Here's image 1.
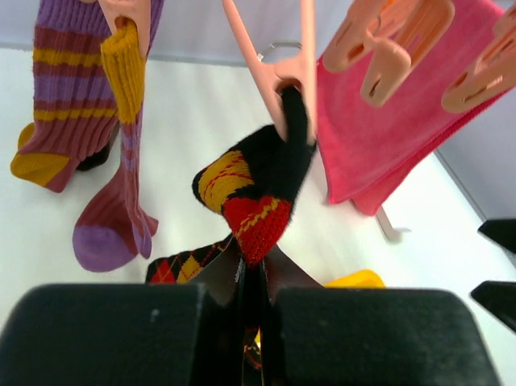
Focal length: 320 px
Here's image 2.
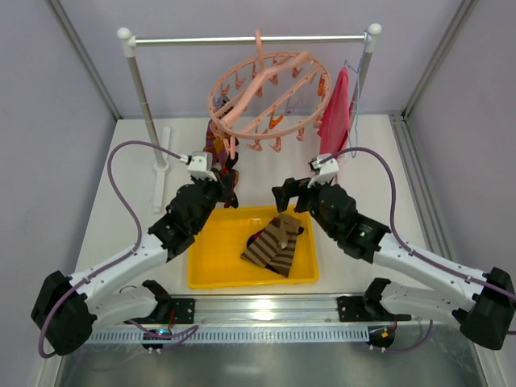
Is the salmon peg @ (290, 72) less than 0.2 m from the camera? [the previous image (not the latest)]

yes

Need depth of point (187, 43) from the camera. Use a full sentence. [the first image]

From where the picture was taken, point (187, 43) is about 0.559 m away.

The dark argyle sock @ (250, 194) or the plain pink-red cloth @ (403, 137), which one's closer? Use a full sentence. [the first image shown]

In the comparison between the plain pink-red cloth @ (403, 137) and the dark argyle sock @ (250, 194), the closer to the camera is the dark argyle sock.

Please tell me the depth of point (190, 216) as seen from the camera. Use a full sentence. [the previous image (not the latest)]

Point (190, 216) is at a depth of 0.397 m.

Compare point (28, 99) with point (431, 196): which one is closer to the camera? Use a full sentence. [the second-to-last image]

Of point (28, 99) and point (431, 196), the camera is closer to point (28, 99).

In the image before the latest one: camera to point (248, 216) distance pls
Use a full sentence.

The distance between the camera and point (248, 216) comes out to 0.097 m.

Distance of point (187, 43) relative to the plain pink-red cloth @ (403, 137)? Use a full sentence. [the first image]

Measured point to point, the plain pink-red cloth @ (403, 137) and point (187, 43) are 0.397 m apart.

